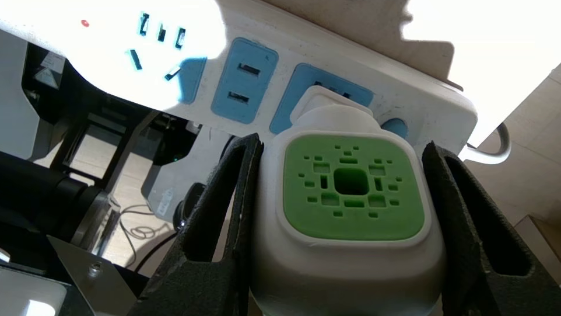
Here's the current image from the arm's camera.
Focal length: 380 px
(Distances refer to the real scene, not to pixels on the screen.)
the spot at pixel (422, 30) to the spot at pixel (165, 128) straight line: 0.83 meters.
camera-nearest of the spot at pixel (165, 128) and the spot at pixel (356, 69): The spot at pixel (356, 69).
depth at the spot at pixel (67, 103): 0.80 meters.
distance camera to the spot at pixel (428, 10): 0.16 meters.
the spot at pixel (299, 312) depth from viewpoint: 0.08 meters.
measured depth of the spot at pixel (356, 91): 0.17 meters.
